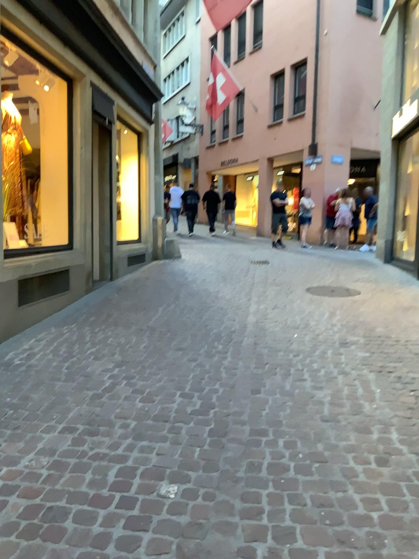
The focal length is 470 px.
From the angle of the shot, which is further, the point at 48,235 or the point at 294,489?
the point at 48,235

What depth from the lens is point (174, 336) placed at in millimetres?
4082

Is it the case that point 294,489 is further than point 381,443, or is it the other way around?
point 381,443

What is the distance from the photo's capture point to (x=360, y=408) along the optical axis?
8.87ft

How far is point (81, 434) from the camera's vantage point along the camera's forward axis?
2383 millimetres

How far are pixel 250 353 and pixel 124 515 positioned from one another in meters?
1.99

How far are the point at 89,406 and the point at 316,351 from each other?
6.02 ft

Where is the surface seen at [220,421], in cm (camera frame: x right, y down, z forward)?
(6, 82, 257)

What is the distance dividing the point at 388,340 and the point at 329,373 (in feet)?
3.18

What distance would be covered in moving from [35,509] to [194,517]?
63 cm

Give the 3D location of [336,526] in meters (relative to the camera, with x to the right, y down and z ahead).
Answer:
(0.48, 0.95, 1.75)

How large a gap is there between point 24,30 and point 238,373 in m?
3.38

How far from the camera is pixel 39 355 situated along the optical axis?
11.5 feet

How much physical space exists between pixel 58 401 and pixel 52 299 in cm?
218

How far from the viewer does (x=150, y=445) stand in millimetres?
2303

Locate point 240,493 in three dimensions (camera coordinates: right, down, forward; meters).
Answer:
(0.13, 0.92, 1.94)

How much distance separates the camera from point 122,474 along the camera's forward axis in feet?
6.77

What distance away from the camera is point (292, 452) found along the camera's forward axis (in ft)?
7.38

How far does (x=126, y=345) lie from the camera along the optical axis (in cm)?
381

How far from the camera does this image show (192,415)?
264 cm

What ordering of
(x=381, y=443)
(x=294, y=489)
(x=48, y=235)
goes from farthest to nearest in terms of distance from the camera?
(x=48, y=235) → (x=381, y=443) → (x=294, y=489)

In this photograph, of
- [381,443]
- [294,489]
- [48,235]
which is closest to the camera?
[294,489]
